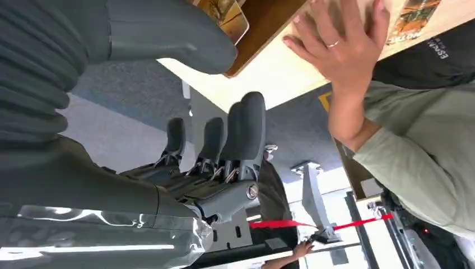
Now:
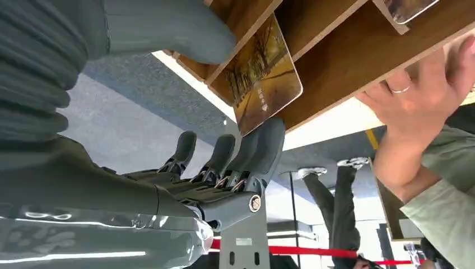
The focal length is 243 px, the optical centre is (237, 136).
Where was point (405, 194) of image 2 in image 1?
[356, 145]
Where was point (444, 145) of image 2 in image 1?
[382, 100]
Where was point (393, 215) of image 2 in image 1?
[356, 179]
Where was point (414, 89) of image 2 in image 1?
[343, 42]
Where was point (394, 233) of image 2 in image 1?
[357, 195]
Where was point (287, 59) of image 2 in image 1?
[235, 6]
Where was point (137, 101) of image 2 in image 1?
[96, 100]
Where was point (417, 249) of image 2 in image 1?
[378, 205]
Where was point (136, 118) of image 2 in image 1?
[97, 119]
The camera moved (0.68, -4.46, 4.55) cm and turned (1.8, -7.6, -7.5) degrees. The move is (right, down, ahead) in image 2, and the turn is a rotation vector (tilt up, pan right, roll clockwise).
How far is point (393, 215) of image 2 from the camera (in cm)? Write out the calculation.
In image 1: (356, 179)
Lens distortion: small
Without the rotation = (356, 179) rotated by (-1.8, 7.6, 7.5) degrees = (392, 209)
Parallax in y = 209 − 215 = -6 px, too small to triangulate
Depth ≈ 202.0 cm
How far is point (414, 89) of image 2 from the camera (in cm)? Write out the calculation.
In image 1: (343, 42)
Lens distortion: small
Without the rotation = (343, 42) rotated by (-1.8, 7.6, 7.5) degrees = (394, 62)
Parallax in y = 62 − 89 = -27 px
Pixels from centre = 62 − 136 = -74 px
Depth = (focal length × move down − pixels from centre × move ahead) ÷ parallax = (243 × (-4.46) − (-74) × 4.55) ÷ (-27) = (-1083.78 − (-336.7)) ÷ (-27) = -747.08 ÷ (-27) = 27.7 cm
